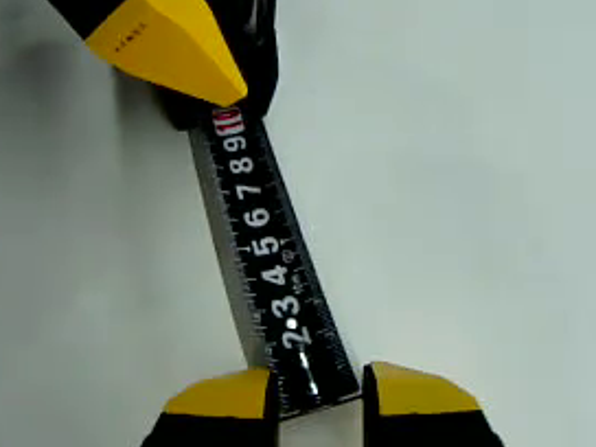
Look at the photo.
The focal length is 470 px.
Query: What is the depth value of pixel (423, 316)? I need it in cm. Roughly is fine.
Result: 14 centimetres
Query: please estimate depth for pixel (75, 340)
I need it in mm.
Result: 133 millimetres
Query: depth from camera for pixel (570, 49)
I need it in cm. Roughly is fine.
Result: 20 centimetres
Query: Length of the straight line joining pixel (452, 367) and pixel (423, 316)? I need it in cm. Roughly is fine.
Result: 2 centimetres
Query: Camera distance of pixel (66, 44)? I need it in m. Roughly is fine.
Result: 0.18 metres
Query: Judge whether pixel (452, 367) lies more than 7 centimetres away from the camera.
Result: yes
